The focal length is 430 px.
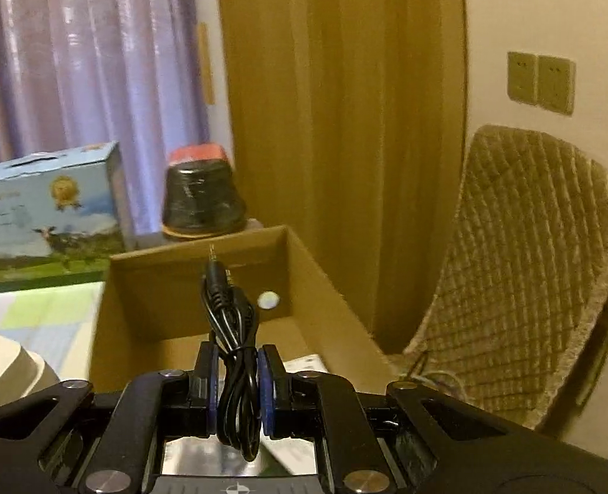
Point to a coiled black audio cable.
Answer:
(235, 354)

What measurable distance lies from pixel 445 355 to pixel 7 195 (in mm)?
884

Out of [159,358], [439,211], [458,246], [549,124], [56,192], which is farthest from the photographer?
[439,211]

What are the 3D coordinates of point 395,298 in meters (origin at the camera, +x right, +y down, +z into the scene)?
(0.221, 0.122, 1.046)

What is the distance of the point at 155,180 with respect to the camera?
5.063 ft

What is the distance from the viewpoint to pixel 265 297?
54.5cm

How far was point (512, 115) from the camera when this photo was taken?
2.418ft

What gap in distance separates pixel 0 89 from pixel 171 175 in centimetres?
118.6

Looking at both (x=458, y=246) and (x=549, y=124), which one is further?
(x=458, y=246)

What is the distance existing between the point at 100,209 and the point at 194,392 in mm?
584

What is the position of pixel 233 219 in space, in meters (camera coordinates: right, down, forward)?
(-0.100, -0.039, 0.621)

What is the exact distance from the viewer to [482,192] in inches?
30.84

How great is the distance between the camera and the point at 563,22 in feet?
1.802

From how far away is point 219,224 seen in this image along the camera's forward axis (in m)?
0.608

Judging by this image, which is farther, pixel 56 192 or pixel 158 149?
pixel 158 149

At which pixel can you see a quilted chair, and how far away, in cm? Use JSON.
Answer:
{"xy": [527, 278], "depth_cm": 67.0}

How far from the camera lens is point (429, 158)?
908mm

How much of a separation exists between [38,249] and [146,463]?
674 millimetres

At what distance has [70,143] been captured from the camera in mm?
1446
